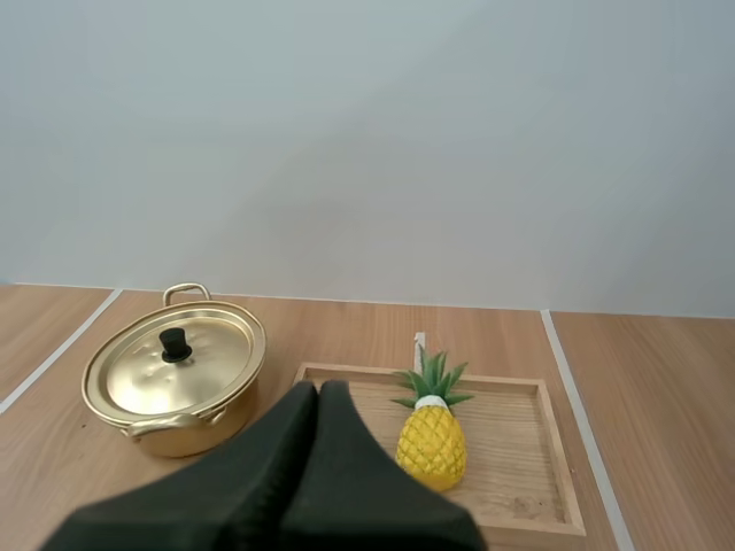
line length the pineapple at pixel x=432, y=441 to the surface at x=70, y=67 (mm):
533
line length the surface at x=687, y=454 to the pot at pixel x=176, y=374 (mm):
477
line length the surface at x=417, y=74 to the surface at x=705, y=437 (mm):
451
line length the surface at x=596, y=517 to the surface at x=45, y=162 (mm):
709
the surface at x=705, y=437 observed depth (mm):
421
further back: the surface at x=596, y=517 or the surface at x=70, y=67:
surface at x=70, y=67
larger camera distance the pot at pixel x=176, y=374 or the pineapple at pixel x=432, y=441:
pot
